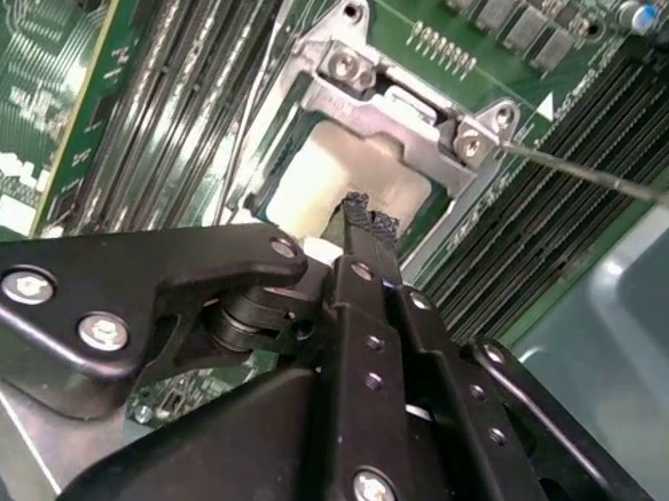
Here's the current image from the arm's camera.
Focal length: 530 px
**Question:** Figure out whether the spot at 220,206 or the spot at 220,349 is nearer the camera.
**Answer:** The spot at 220,349

**Question:** At what distance from the camera does the thin metal locking lever at 600,179 appear? Roughly is fine.
**Answer:** 0.12 m

**Question:** Point to any cpu cover.
**Answer:** 404,96

